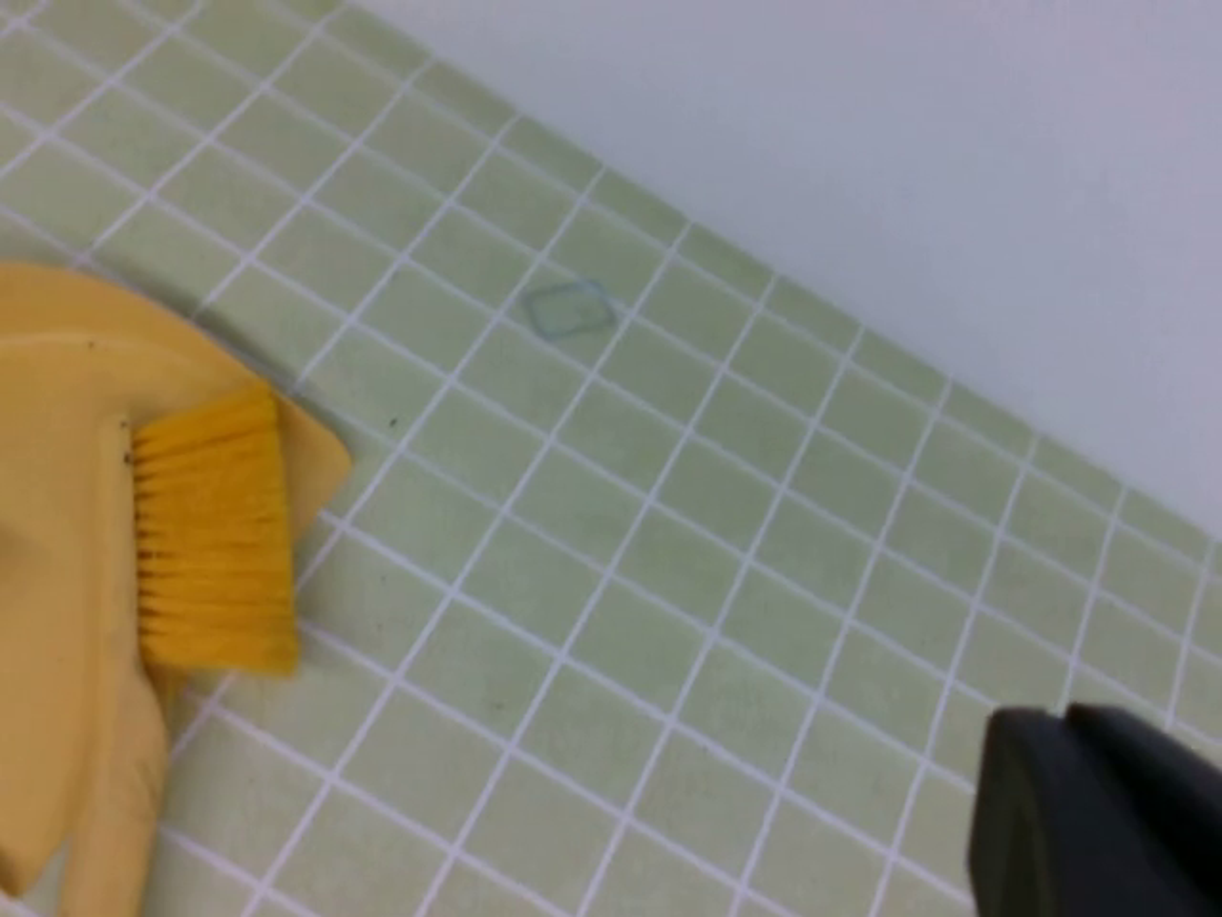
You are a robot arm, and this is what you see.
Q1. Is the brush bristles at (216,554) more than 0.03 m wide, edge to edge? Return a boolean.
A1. true

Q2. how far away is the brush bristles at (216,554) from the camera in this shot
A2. That's 426 mm.

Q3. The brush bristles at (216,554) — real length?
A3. close to 106 mm

